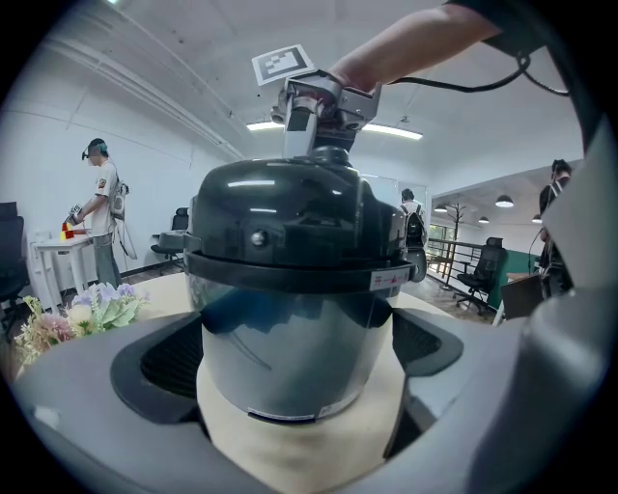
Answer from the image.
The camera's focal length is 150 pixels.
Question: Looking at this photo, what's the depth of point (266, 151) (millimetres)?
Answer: 3690 mm

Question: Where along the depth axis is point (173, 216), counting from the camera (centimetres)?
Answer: 235.5 cm

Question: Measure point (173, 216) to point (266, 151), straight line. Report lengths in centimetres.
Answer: 294.8 cm

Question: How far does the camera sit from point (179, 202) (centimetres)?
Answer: 244.1 cm

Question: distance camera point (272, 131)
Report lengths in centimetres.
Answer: 354.7 cm

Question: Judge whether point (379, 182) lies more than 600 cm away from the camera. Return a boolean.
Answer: False

